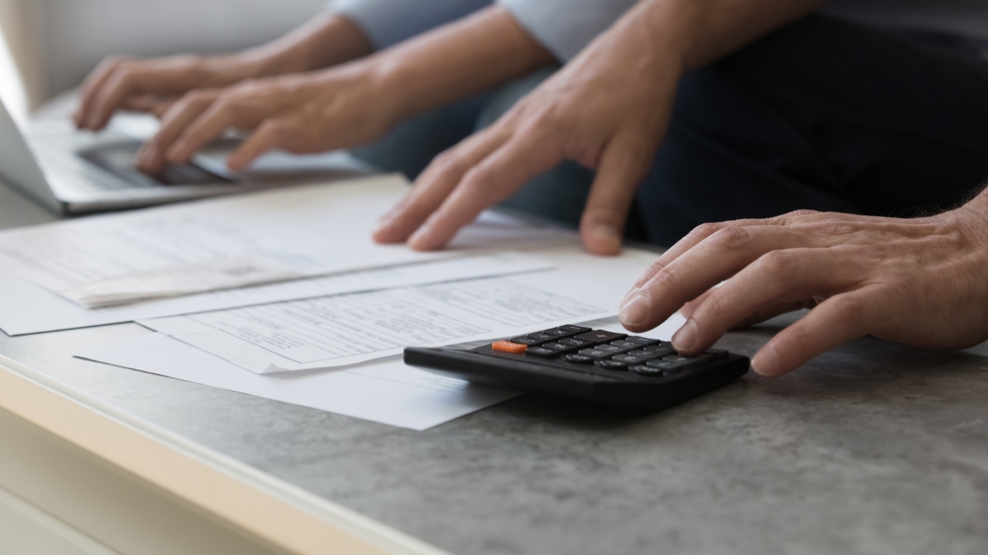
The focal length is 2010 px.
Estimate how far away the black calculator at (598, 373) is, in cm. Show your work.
Endpoints: (405, 349), (749, 368)
True size ≈ 17.4 cm
Size in the image = sqrt((749 - 405)^2 + (368 - 349)^2) = 345 px
Distance = focal length * true size / size in the image = 2010 * 17.4 / 345 = 101.4 cm
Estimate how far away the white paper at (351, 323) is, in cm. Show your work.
Endpoints: (148, 326), (611, 314)
True size ≈ 26.7 cm
Size in the image = sqrt((611 - 148)^2 + (326 - 314)^2) = 463 px
Distance = focal length * true size / size in the image = 2010 * 26.7 / 463 = 115.9 cm
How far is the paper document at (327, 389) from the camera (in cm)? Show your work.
Endpoints: (79, 356), (515, 395)
True size ≈ 22.8 cm
Size in the image = sqrt((515 - 79)^2 + (395 - 356)^2) = 438 px
Distance = focal length * true size / size in the image = 2010 * 22.8 / 438 = 104.6 cm
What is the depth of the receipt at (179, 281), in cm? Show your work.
Endpoints: (66, 298), (282, 265)
True size ≈ 13.6 cm
Size in the image = sqrt((282 - 66)^2 + (298 - 265)^2) = 219 px
Distance = focal length * true size / size in the image = 2010 * 13.6 / 219 = 124.8 cm
